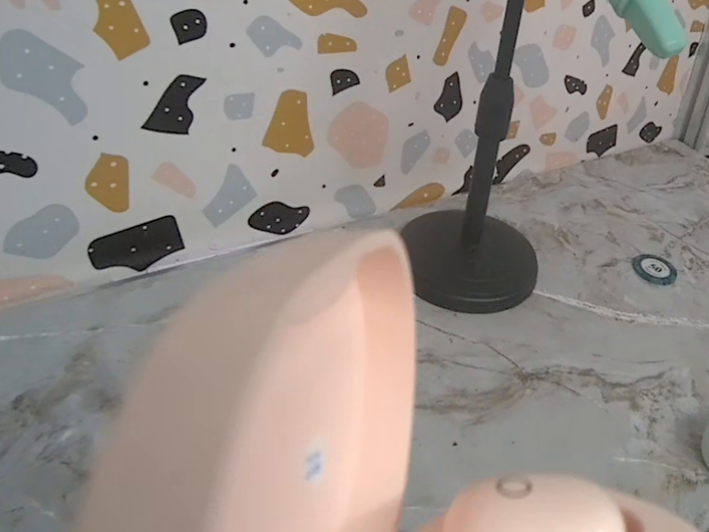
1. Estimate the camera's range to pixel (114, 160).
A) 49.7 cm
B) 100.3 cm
A
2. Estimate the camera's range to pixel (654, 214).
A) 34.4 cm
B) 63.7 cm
B
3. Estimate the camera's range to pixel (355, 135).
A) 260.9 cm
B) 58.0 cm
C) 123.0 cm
B
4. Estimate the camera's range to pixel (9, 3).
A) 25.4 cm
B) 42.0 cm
B
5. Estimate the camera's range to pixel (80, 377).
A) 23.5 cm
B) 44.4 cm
B
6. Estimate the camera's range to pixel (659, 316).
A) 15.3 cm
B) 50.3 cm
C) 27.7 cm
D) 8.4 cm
B
